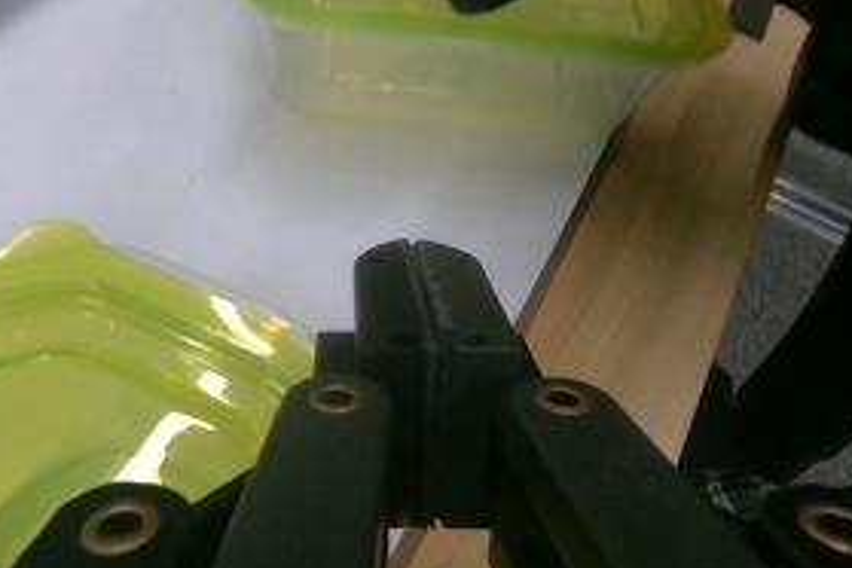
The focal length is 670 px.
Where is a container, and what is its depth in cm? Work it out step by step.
Pixel: (477, 77)
Edge pixels: (267, 45), (722, 45)
Span in the image = 722 − 267 = 455 px
Physical span ≈ 15.3 cm
Distance from the camera = focal length × physical span / span in the image = 670 × 15.3 / 455 = 22.5 cm
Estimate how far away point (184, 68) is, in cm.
23.7
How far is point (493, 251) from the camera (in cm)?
21.6
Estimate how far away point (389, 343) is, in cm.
8.8
